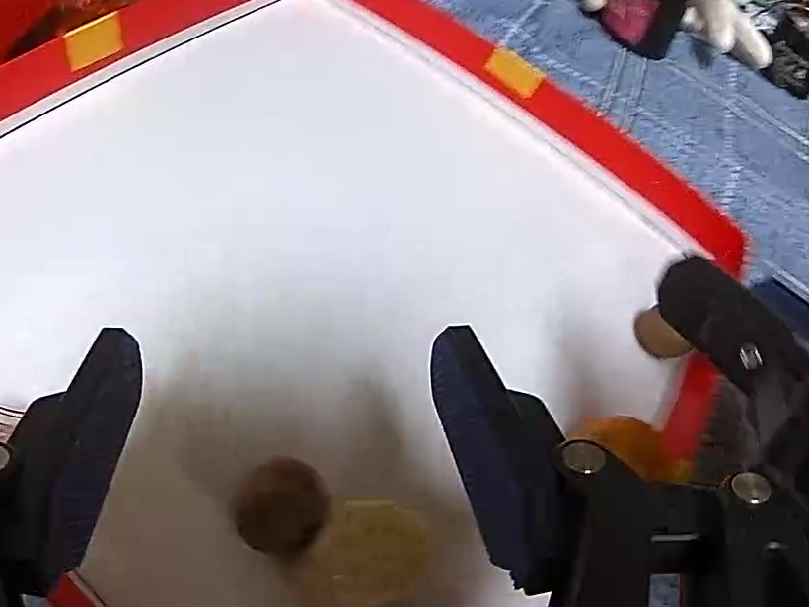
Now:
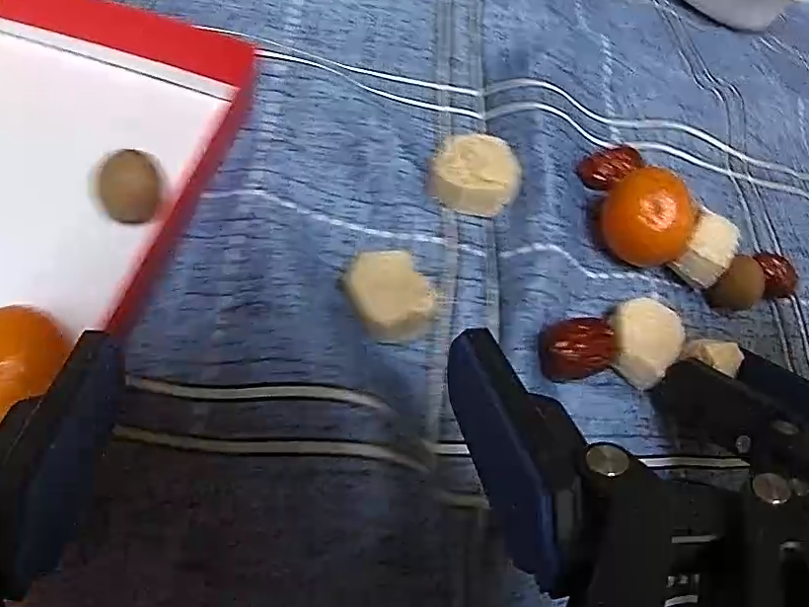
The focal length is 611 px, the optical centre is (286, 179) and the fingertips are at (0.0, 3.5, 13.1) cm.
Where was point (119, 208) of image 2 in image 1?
[651, 343]
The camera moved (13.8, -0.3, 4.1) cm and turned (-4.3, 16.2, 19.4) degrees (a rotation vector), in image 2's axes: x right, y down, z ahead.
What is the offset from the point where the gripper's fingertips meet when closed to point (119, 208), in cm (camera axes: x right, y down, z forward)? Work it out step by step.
In image 1: (651, 343)
Lens distortion: too large to triangulate
Estimated depth ≈ 17.7 cm
Right of the camera ≈ -5.0 cm
Down from the camera ≈ 0.9 cm
From the fingertips = (right, down, depth) - fingertips = (-5.0, 0.9, 17.7) - (0.0, 3.5, 13.1) = (-5.0, -2.6, 4.6) cm
Between the fingers? no
